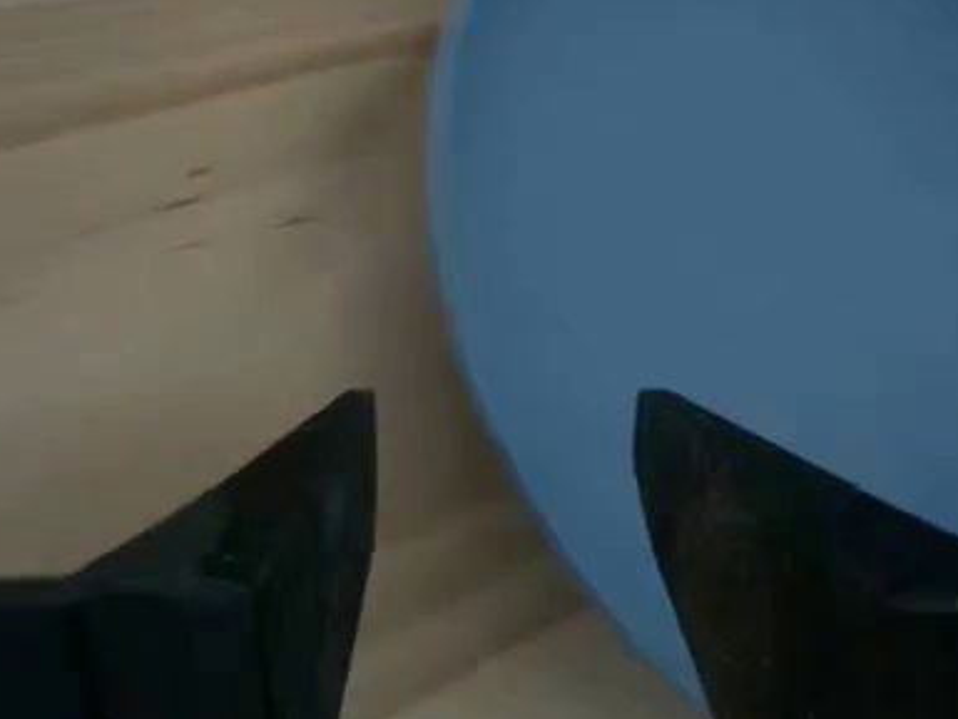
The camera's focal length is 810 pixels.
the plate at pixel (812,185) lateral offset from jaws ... 73mm to the right
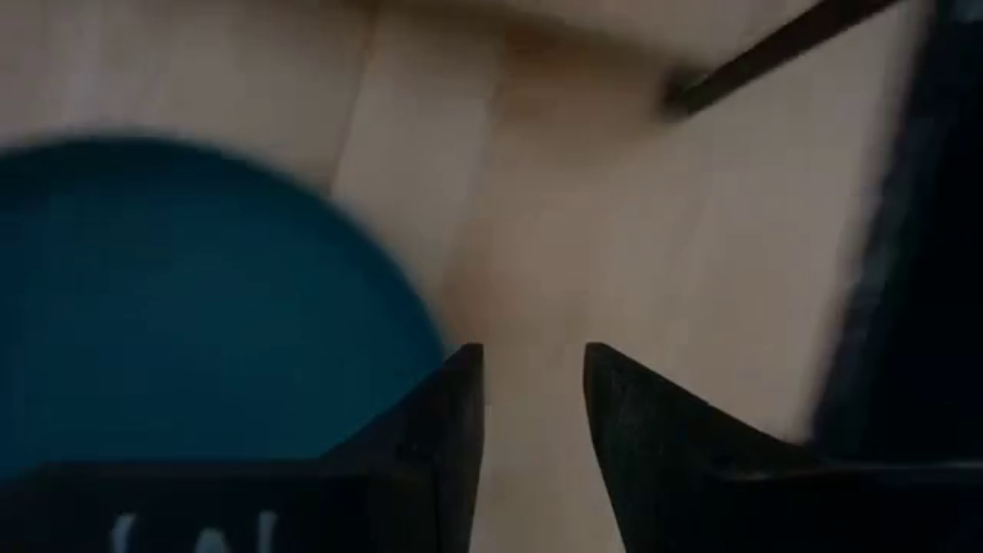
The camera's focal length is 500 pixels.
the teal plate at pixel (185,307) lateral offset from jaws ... 115mm to the left
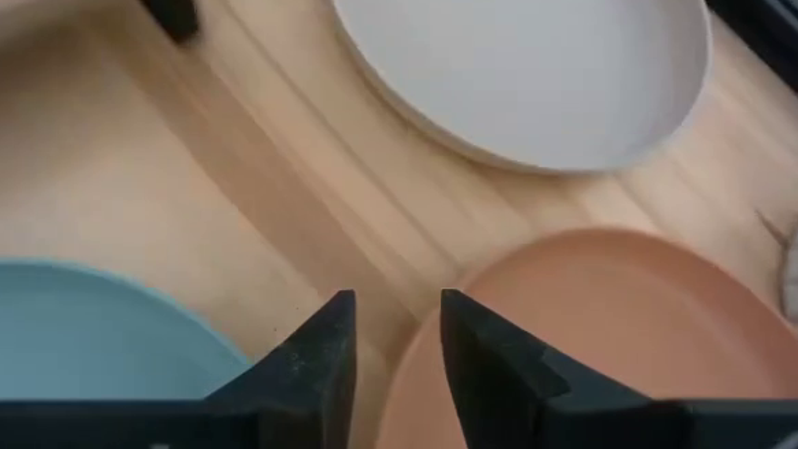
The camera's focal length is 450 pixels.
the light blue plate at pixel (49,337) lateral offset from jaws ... 110mm to the left
